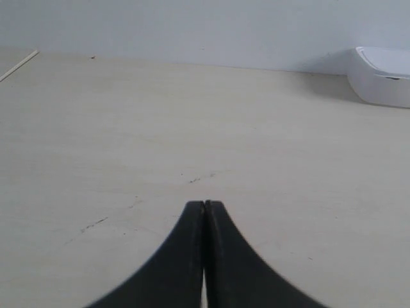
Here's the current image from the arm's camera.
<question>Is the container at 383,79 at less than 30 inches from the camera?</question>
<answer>Yes</answer>
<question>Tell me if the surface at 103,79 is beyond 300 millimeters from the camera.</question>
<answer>Yes</answer>
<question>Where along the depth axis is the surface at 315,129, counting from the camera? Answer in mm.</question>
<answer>Approximately 487 millimeters.</answer>
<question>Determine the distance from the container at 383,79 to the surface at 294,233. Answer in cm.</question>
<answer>That's roughly 35.1 centimeters.</answer>
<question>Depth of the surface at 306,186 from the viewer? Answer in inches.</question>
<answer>Close to 15.1 inches.</answer>
